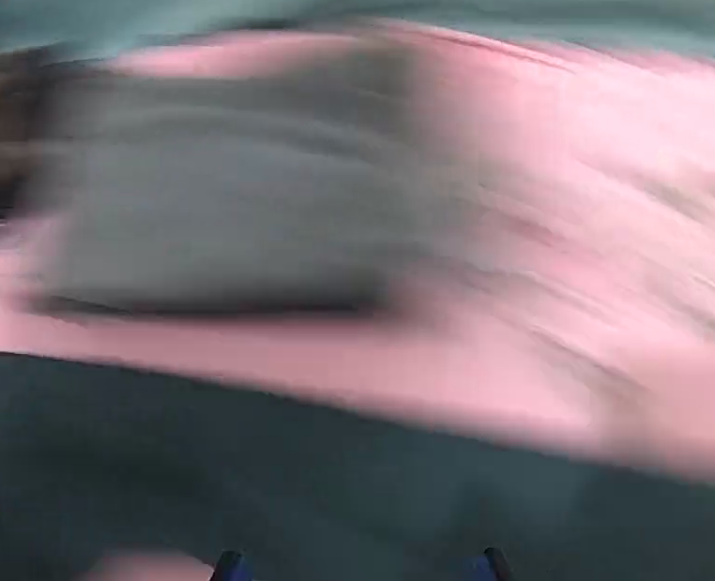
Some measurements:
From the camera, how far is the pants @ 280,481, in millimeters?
~244 millimeters.
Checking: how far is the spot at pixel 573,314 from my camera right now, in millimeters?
~274 millimeters.
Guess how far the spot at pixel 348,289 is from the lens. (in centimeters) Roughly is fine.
~30 centimeters.
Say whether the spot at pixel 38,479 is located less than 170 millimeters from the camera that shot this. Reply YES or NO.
NO.
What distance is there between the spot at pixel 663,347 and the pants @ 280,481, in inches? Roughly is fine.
~8 inches.
